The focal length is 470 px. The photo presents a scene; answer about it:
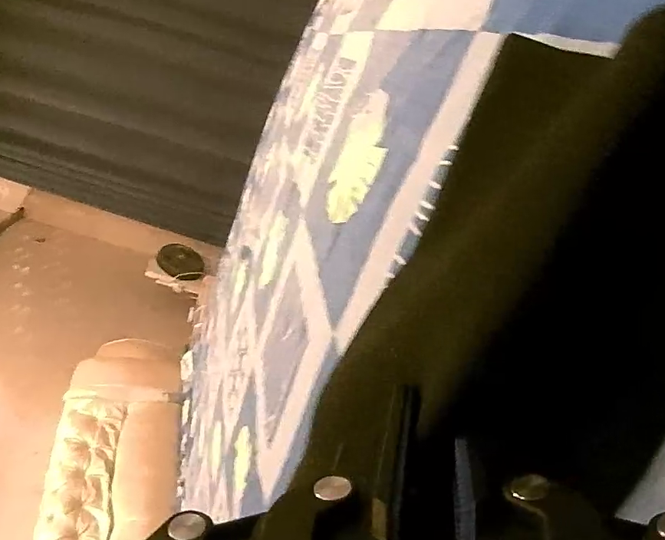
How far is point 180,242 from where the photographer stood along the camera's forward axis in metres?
3.351

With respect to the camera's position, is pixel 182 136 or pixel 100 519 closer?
pixel 100 519

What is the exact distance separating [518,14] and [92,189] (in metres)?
3.492

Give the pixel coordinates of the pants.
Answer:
(586, 243)

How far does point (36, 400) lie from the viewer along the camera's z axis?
6.501ft

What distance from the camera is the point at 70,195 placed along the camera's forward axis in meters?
3.119

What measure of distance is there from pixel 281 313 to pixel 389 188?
0.249 meters

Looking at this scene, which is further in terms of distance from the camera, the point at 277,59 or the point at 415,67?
the point at 277,59

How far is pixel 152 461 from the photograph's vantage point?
163.7 centimetres

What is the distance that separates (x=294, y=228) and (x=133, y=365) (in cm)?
182.2

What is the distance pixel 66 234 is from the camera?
3.246 m

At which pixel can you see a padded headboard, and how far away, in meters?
(87, 473), 1.553 meters

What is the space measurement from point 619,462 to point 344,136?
0.385 metres

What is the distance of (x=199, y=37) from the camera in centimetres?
268.2

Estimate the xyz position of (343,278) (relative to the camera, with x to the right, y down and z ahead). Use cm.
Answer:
(0.7, 0.6, 32.7)

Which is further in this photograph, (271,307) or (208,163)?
(208,163)

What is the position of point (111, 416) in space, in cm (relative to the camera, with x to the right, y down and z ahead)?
(-97.3, 60.0, 180.5)

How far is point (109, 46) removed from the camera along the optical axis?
2633mm

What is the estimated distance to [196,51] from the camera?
2.720 m
